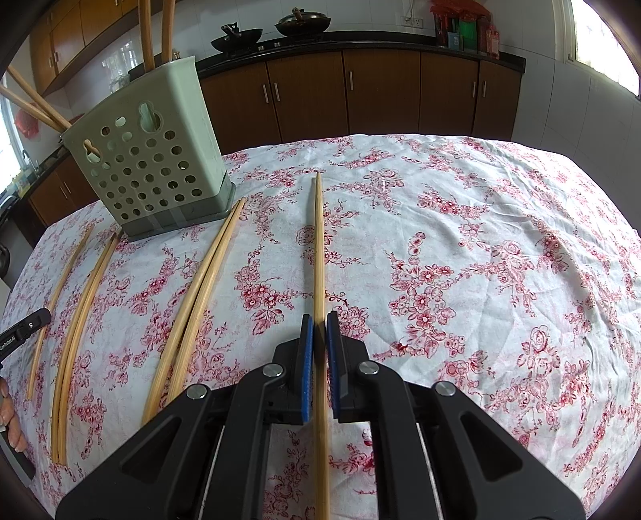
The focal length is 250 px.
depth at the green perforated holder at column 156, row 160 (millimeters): 153
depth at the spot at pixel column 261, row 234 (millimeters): 187
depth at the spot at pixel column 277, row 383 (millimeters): 71
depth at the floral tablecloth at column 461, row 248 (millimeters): 156
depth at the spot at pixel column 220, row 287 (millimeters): 156
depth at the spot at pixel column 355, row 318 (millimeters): 132
